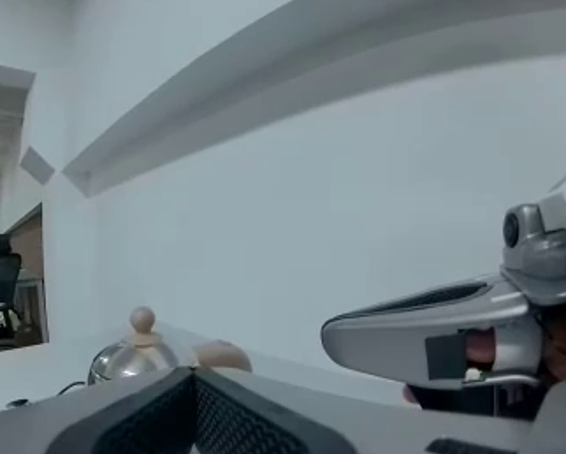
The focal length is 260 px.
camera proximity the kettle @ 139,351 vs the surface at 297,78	The kettle @ 139,351
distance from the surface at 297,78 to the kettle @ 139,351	0.634 m
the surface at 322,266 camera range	0.578 m
